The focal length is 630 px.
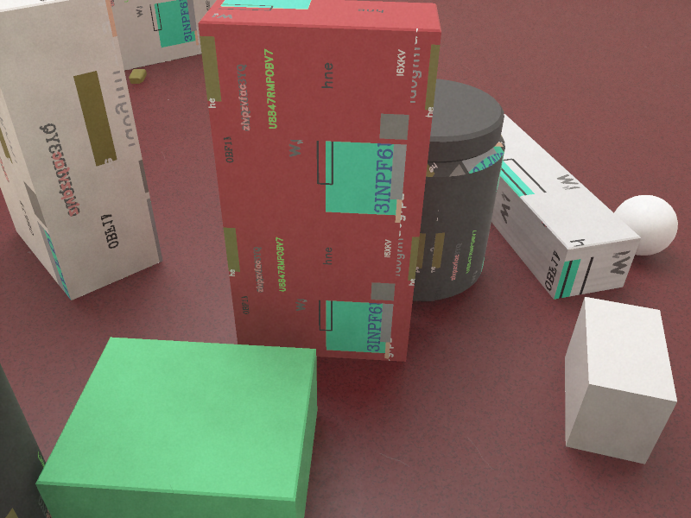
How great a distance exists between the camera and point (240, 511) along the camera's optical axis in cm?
23.2

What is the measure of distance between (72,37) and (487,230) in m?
0.243

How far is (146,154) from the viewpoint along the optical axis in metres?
0.521

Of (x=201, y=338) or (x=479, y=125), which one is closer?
(x=479, y=125)

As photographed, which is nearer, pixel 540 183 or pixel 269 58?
pixel 269 58

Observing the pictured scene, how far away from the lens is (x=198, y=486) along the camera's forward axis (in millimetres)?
228

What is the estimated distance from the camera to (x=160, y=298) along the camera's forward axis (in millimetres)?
379

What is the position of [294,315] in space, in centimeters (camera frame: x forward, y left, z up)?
(32.4, 2.6, -2.9)

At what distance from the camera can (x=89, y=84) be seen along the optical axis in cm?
32.1

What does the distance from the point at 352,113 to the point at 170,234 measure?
0.220m

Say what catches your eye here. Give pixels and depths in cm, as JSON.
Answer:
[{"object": "block", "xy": [618, 381], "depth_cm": 27.3}, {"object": "ball", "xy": [649, 222], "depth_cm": 39.5}, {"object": "box", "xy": [558, 222], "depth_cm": 38.0}]

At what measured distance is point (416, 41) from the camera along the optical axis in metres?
0.235

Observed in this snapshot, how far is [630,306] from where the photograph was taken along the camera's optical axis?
1.025ft

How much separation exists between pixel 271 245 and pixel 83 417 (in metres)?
0.109

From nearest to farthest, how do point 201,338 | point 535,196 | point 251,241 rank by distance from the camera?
point 251,241, point 201,338, point 535,196

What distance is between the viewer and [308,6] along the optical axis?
0.253 metres

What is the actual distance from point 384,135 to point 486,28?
0.617 meters

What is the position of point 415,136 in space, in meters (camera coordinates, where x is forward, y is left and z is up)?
(0.259, -0.029, 0.050)
